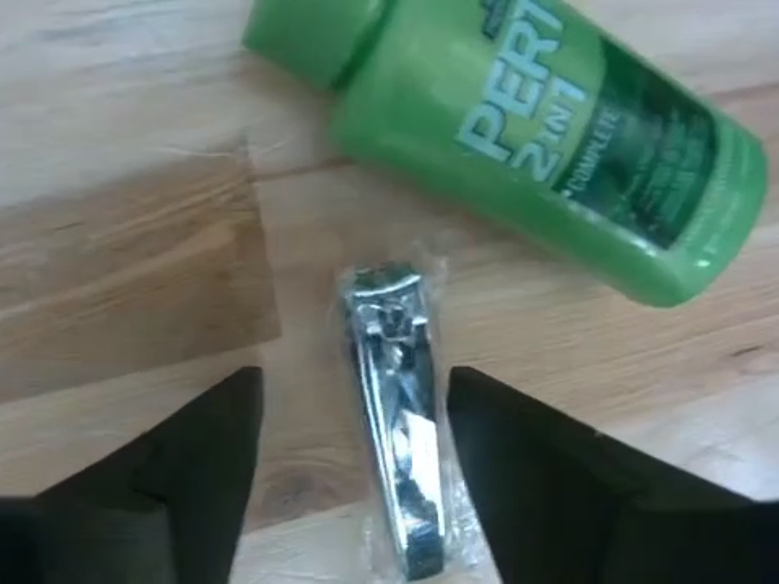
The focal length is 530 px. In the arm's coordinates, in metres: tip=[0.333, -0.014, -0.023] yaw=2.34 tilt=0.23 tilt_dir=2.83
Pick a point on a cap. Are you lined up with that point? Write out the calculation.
Cap: pixel (305, 33)
Spot straight below the gripper: (360, 388)
Offset right in the image ≈ -0.014 m
Offset up in the image ≈ 0.063 m
Image right, in the arm's axes = (cos(yaw), sin(yaw)) = (cos(2.34), sin(2.34)) = (-0.696, 0.718)
Image up, in the arm's axes = (-sin(yaw), cos(yaw)) = (-0.718, -0.696)
Move = offset right × image right + offset up × image up = -0.014 × (-0.696, 0.718) + 0.063 × (-0.718, -0.696) = (-0.035, -0.054) m
Target = tip + move = (0.333, -0.014) + (-0.035, -0.054) = (0.298, -0.068) m
Length of the move = √((-0.035)² + (-0.054)²) = 0.064 m
Lined up (within 0.02 m)? 0.064 ≥ 0.02, so no
